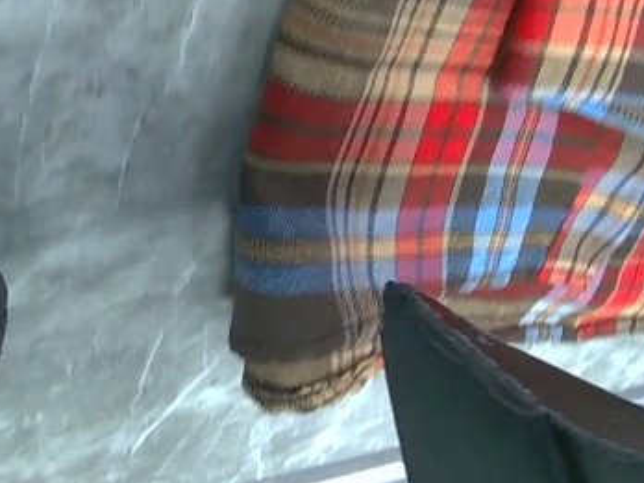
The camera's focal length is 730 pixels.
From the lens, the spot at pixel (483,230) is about 0.210 m away.
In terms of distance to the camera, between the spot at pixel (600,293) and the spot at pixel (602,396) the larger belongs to the spot at pixel (600,293).
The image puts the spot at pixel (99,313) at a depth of 0.179 m.
